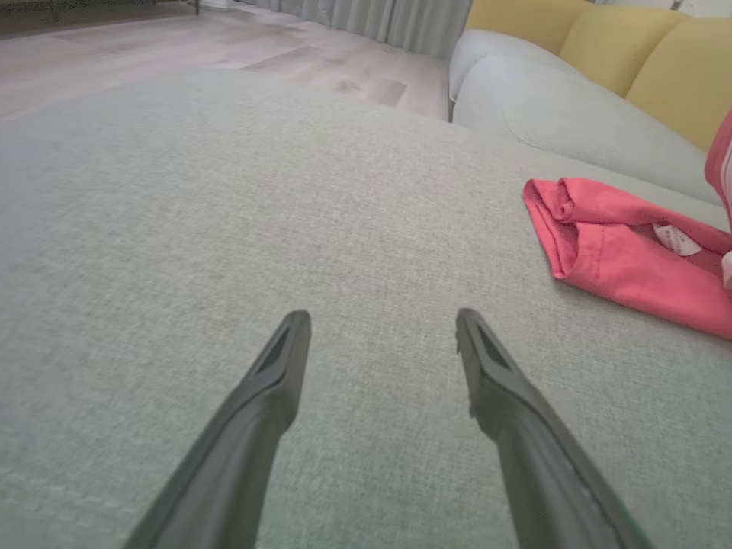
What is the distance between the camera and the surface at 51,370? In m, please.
0.137m
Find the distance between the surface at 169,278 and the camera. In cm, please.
17.0cm
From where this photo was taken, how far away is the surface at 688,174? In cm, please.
62.2cm
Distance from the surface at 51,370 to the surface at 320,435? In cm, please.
10.2cm
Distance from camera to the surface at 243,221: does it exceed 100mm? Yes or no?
yes
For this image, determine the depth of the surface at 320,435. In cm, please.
13.6cm
